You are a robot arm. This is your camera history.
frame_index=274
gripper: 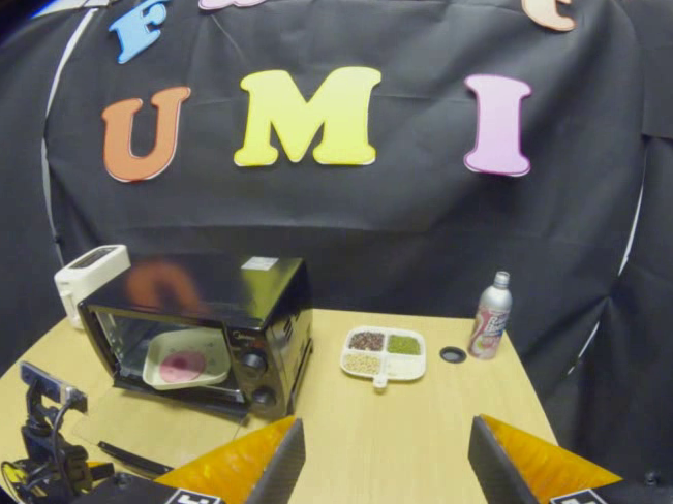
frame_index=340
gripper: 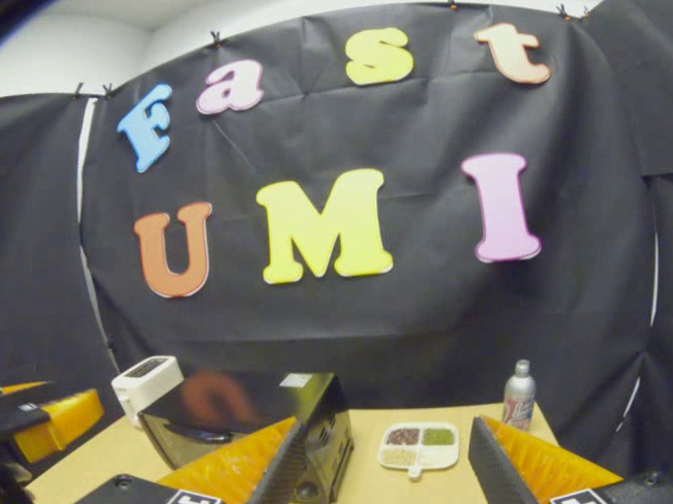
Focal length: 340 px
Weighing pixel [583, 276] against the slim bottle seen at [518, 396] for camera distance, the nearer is the slim bottle seen at [518, 396].
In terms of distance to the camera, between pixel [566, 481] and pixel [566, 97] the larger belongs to pixel [566, 97].
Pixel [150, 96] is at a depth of 1058 mm.
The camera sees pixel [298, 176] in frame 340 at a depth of 894 mm.
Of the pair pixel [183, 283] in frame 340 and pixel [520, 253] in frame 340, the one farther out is pixel [183, 283] in frame 340.
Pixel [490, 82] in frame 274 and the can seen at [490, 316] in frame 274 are 642 mm apart.
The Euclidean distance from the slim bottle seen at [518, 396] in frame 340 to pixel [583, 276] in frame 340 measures 427 mm.
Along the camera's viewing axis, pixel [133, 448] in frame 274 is 351 mm out.
